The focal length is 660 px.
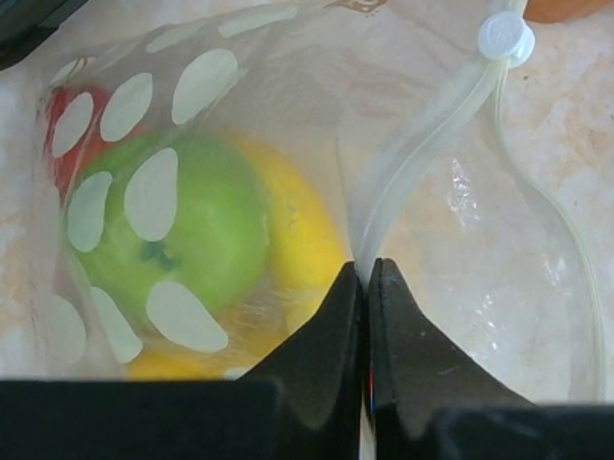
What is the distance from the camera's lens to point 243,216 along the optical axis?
0.23 m

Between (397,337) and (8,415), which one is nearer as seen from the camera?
(8,415)

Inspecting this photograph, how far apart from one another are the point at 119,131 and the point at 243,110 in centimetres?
6.4

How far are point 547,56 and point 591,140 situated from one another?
0.07m

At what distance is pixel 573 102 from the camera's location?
1.435 feet

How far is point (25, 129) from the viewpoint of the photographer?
349mm

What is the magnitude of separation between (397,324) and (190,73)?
0.18m

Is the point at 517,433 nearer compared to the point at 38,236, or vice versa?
the point at 517,433

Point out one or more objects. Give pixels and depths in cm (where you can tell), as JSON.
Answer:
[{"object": "zipper", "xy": [430, 152]}, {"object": "green fruit", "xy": [172, 220], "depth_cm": 24.6}]

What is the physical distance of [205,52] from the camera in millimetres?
261

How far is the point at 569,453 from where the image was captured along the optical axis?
3.1 centimetres

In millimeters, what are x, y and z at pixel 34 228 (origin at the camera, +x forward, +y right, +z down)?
(333, -132, -1)

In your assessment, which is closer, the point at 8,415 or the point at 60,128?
the point at 8,415

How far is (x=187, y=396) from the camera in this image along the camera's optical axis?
0.115 feet

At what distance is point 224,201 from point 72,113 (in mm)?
110

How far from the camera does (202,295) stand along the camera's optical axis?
0.24 meters

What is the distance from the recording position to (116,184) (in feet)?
0.87

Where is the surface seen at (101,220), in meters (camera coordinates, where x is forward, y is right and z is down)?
(0.264, -0.079, -0.004)
